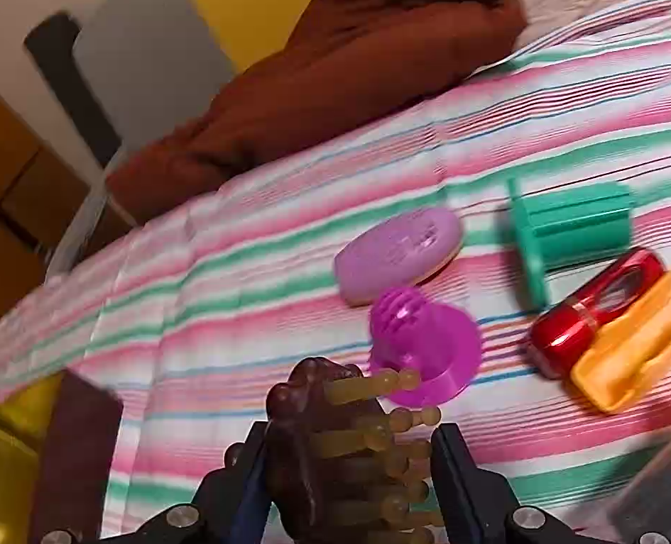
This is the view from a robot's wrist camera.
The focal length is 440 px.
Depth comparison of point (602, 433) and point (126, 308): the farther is point (126, 308).
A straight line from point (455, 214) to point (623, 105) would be 6 inches long.
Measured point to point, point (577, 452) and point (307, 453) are 4 inches apart.
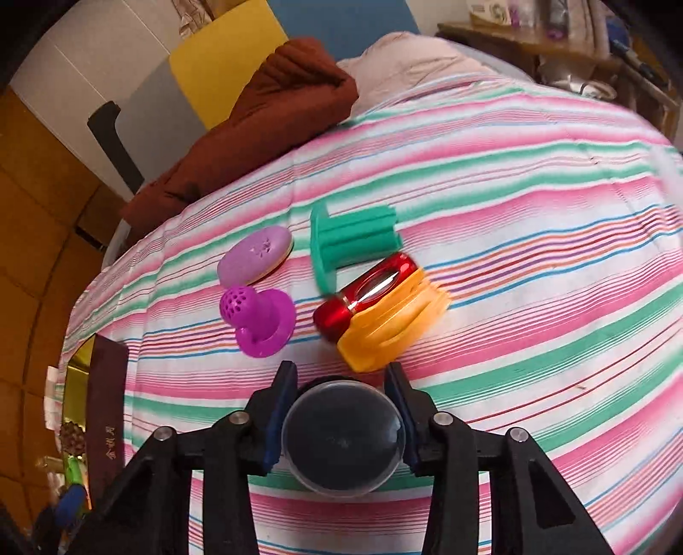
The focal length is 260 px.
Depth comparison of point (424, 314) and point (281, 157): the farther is point (281, 157).
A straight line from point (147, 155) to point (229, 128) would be 30 inches long.
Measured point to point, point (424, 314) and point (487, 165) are 6 inches apart.
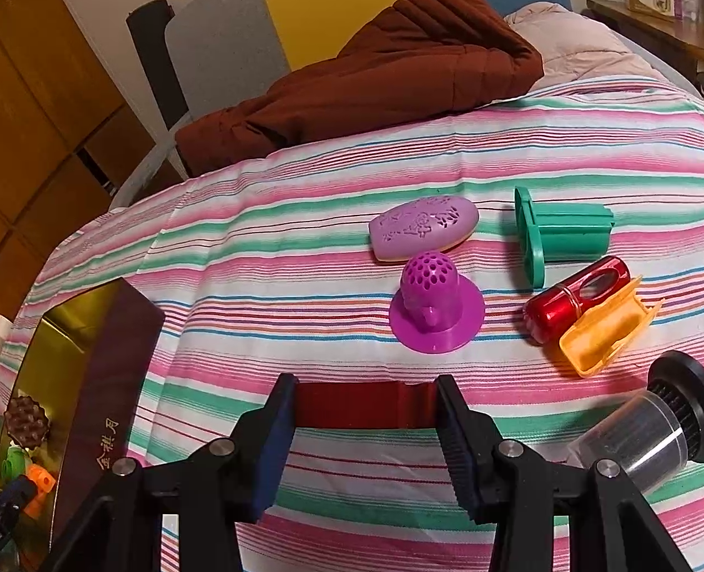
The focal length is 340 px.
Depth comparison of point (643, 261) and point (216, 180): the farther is point (216, 180).
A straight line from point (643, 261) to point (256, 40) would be 37 inches long.
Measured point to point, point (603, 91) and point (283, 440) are 18 inches apart.
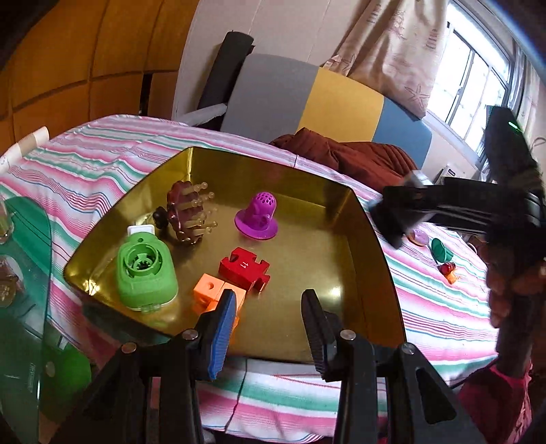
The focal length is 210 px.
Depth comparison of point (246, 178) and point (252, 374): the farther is point (246, 178).
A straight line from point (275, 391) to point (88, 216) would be 11 inches long.
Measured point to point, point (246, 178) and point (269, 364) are 11 inches apart.
